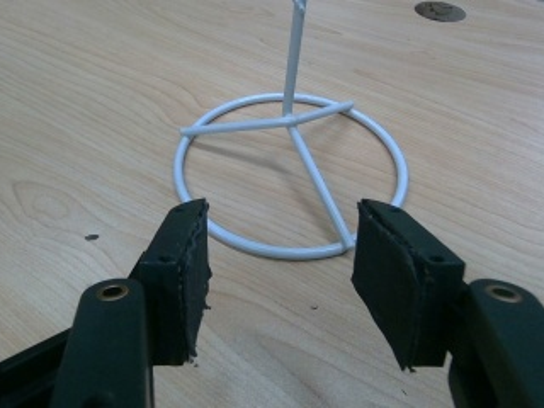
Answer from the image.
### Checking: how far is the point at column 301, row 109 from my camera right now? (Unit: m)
0.259 metres.

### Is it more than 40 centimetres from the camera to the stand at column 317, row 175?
no

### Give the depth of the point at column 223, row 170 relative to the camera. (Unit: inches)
8.5 inches.

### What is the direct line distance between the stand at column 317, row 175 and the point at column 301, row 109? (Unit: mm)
Around 83 millimetres, point to point.

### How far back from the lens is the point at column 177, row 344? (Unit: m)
0.074 metres from the camera.

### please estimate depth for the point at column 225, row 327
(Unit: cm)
Depth: 15.6 centimetres.

